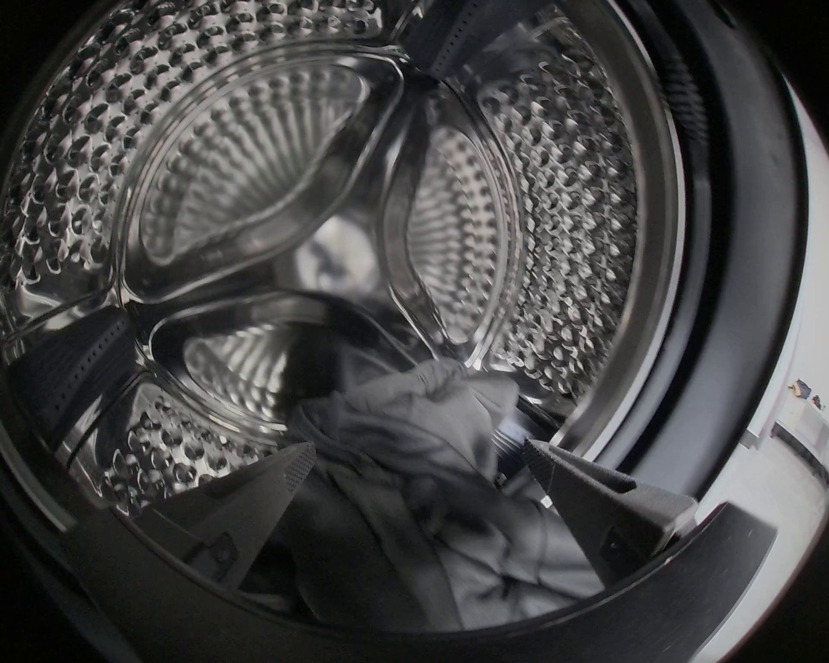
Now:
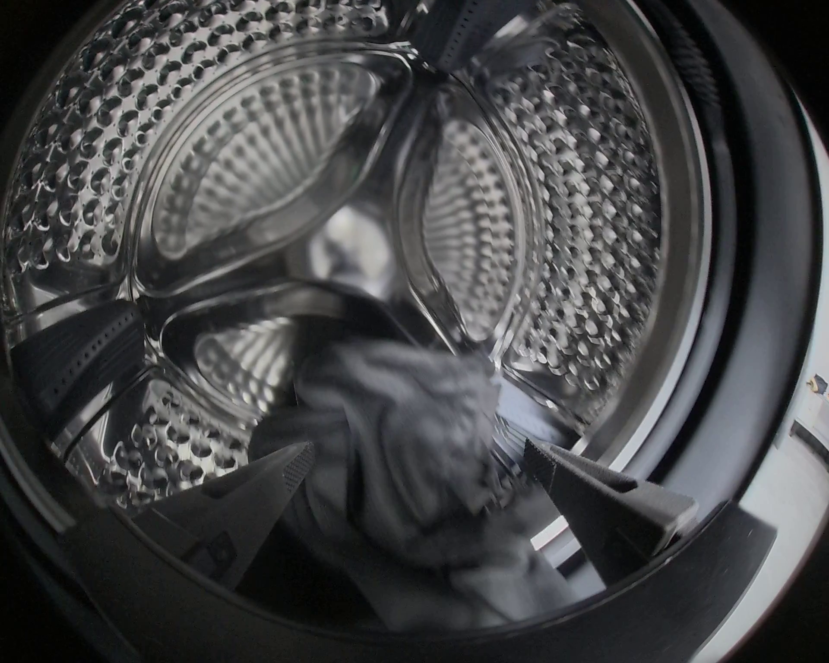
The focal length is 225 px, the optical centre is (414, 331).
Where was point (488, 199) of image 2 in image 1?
[473, 205]
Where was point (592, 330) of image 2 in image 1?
[567, 337]
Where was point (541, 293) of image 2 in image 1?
[520, 299]
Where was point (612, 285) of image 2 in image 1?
[588, 296]
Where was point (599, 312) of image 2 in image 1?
[574, 320]
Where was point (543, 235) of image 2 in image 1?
[525, 244]
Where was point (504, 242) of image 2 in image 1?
[487, 248]
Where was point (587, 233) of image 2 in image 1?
[567, 245]
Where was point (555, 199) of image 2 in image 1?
[538, 210]
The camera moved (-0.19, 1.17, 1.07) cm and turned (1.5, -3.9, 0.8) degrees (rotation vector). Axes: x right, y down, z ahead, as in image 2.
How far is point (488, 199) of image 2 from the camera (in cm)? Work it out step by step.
Same point in image 1: (473, 205)
Lens distortion: too large to triangulate
Depth by eye ≈ 29.6 cm
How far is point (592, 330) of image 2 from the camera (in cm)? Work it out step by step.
Same point in image 1: (567, 337)
Lens distortion: too large to triangulate
Depth by eye ≈ 20.4 cm
